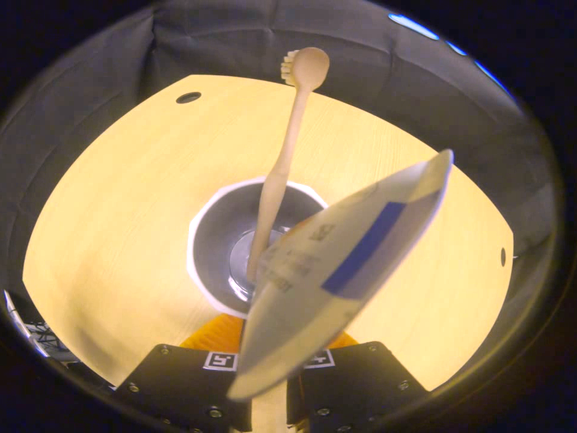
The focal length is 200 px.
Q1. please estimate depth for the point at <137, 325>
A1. From where the picture was taken, the point at <137, 325> is about 13.7 centimeters away.

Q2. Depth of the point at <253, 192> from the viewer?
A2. Seen from the camera, the point at <253, 192> lies at a depth of 11.4 centimeters.

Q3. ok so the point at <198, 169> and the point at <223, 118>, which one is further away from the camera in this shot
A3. As for the point at <198, 169> and the point at <223, 118>, the farther away is the point at <223, 118>.

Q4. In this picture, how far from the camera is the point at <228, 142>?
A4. The z-distance from the camera to the point at <228, 142> is 24.4 centimeters.

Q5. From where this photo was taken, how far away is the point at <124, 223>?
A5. The estimated depth of the point at <124, 223> from the camera is 18.1 centimeters.

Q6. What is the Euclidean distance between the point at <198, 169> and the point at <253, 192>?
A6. In the real scene, the point at <198, 169> and the point at <253, 192> are separated by 15.1 centimeters, point to point.

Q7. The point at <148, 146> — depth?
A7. The camera sees the point at <148, 146> at a depth of 22.9 centimeters.

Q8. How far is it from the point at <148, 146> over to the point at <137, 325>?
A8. As the crow flies, the point at <148, 146> to the point at <137, 325> is 29.7 centimeters.

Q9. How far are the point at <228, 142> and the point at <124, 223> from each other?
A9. The actual distance between the point at <228, 142> and the point at <124, 223> is close to 19.1 centimeters.

